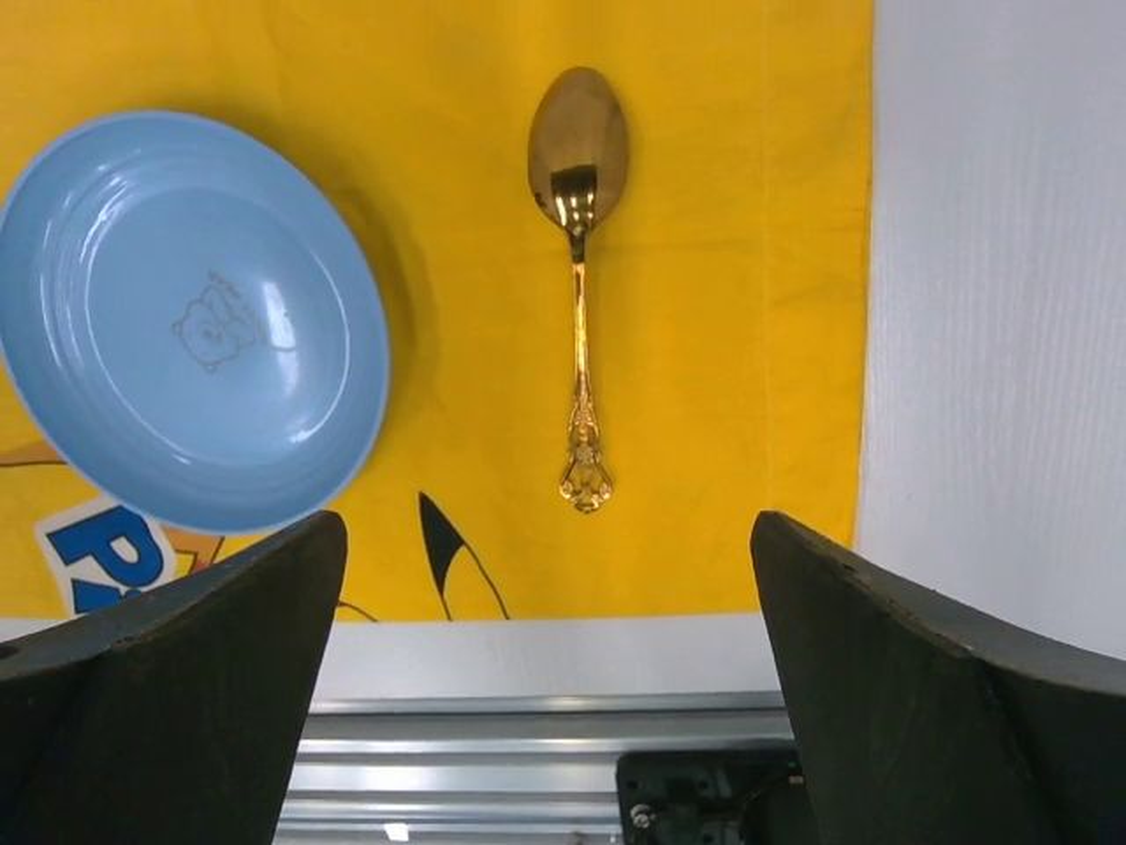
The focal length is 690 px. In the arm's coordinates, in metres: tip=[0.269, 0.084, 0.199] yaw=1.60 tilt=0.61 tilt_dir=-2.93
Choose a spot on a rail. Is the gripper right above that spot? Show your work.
Rail: at (528, 727)
Where the gripper would land: (600, 365)
Gap right in the image ~ -0.037 m
Gap up in the image ~ -0.219 m
Image right, in the arm's axes = (cos(yaw), sin(yaw)) = (cos(1.60), sin(1.60)) = (-0.029, 1.000)
Image up, in the arm's axes = (-sin(yaw), cos(yaw)) = (-1.000, -0.029)
Move = gap right * image right + gap up * image up = -0.037 * (-0.029, 1.000) + (-0.219) * (-1.000, -0.029) = (0.220, -0.031) m
Goal = tip + move = (0.269, 0.084) + (0.220, -0.031) = (0.489, 0.053) m
Distance to move = sqrt(0.220**2 + (-0.031)**2) = 0.222 m
Lined up (within 0.02 m)? 0.222 >= 0.02, so no
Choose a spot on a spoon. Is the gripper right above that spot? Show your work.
Spoon: at (579, 155)
Where the gripper would land: (600, 365)
Gap right in the image ~ -0.010 m
Gap up in the image ~ 0.092 m
Image right, in the arm's axes = (cos(yaw), sin(yaw)) = (cos(1.60), sin(1.60)) = (-0.029, 1.000)
Image up, in the arm's axes = (-sin(yaw), cos(yaw)) = (-1.000, -0.029)
Move = gap right * image right + gap up * image up = -0.010 * (-0.029, 1.000) + 0.092 * (-1.000, -0.029) = (-0.092, -0.013) m
Goal = tip + move = (0.269, 0.084) + (-0.092, -0.013) = (0.177, 0.071) m
Distance to move = sqrt((-0.092)**2 + (-0.013)**2) = 0.093 m
Lined up (within 0.02 m)? 0.093 >= 0.02, so no
